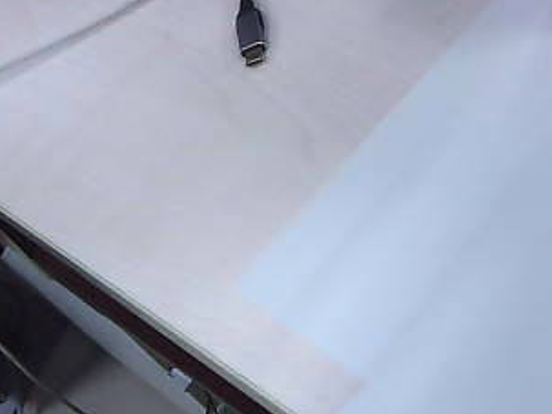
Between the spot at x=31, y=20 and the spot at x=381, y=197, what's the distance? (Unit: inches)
About 10 inches apart.

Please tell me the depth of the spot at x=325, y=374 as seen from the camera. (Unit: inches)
Roughly 10 inches from the viewpoint.

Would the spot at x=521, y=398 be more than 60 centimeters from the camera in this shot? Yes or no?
no

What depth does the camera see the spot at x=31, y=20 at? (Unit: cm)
Somewhere near 45 centimeters.

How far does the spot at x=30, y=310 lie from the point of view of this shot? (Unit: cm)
About 142 centimeters from the camera.

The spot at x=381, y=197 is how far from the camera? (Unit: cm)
29 centimeters.

